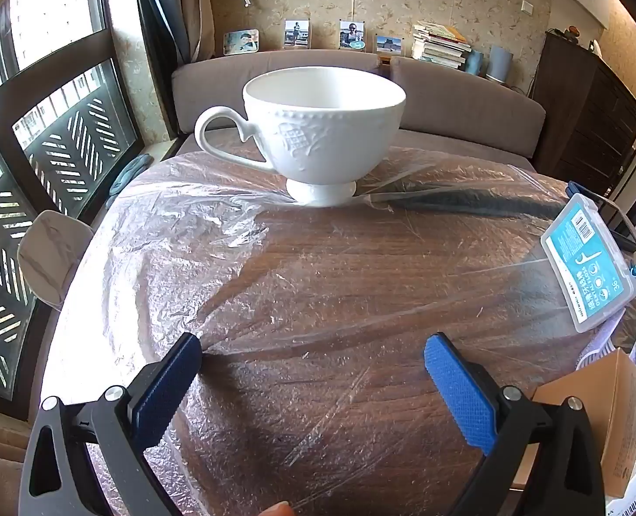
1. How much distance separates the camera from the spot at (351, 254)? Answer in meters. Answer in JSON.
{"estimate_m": 0.140}
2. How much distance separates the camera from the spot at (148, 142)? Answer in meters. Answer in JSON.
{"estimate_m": 1.084}
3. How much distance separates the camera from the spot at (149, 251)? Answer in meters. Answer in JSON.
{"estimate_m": 0.139}
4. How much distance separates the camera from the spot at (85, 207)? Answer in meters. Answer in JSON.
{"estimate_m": 0.777}
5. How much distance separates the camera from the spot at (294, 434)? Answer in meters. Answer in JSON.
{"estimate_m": 0.088}
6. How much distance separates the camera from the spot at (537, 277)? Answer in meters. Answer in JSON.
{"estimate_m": 0.133}
